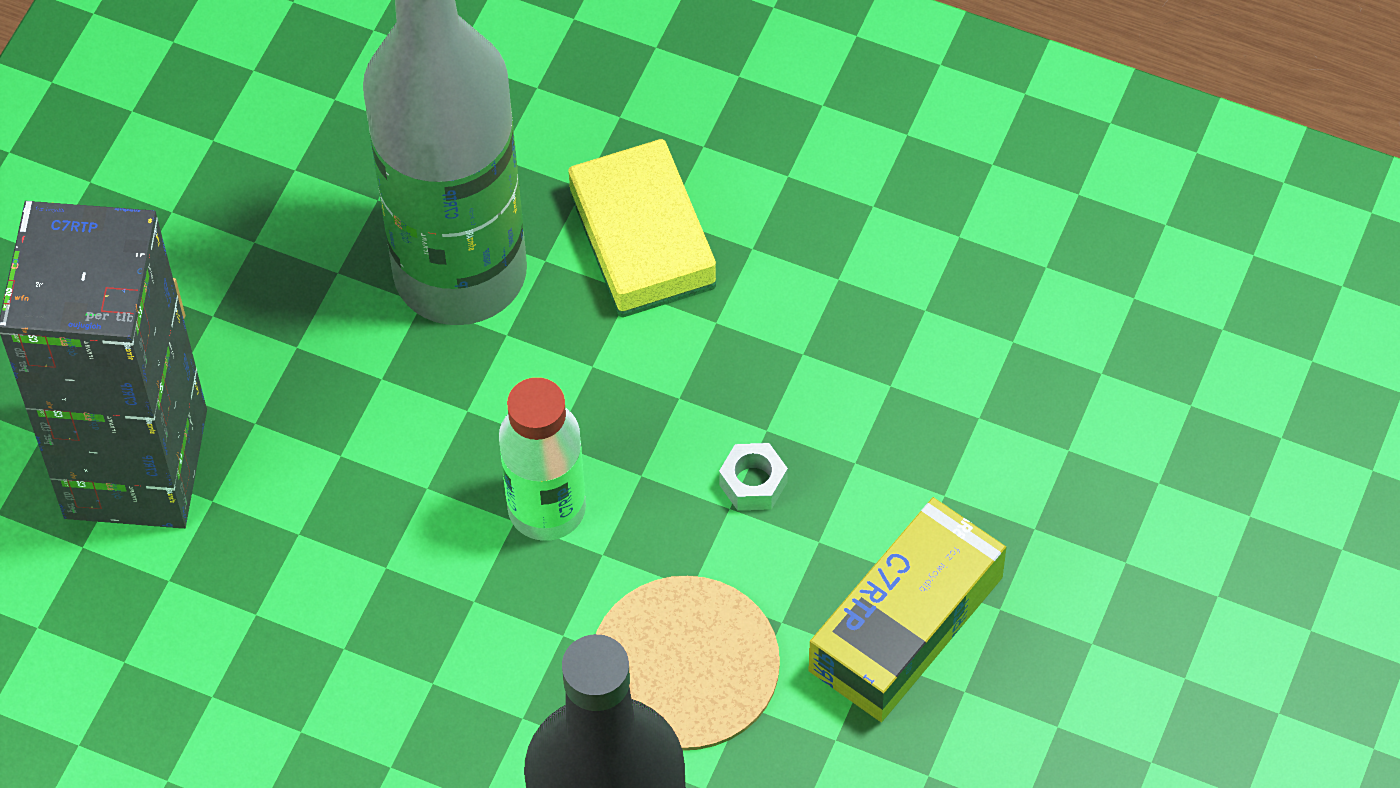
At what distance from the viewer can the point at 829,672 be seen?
6.602ft

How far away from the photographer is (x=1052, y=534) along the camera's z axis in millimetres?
2069

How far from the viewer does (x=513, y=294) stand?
7.023ft

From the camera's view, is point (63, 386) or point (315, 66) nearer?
point (63, 386)

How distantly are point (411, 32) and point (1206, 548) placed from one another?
1.687 feet

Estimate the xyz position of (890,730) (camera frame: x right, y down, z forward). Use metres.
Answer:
(0.100, 0.177, 2.015)

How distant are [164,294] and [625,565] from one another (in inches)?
11.48

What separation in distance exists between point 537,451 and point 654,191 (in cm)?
21.8

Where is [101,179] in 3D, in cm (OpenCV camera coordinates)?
(-34.2, -12.3, 218.8)

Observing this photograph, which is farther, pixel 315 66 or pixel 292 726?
pixel 315 66

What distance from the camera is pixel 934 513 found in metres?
2.033

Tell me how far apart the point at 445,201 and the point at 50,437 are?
241 mm

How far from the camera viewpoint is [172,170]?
219.0 centimetres

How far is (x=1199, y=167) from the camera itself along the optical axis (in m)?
2.182

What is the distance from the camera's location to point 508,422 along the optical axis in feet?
6.551

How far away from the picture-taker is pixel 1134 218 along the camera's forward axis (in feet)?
7.107
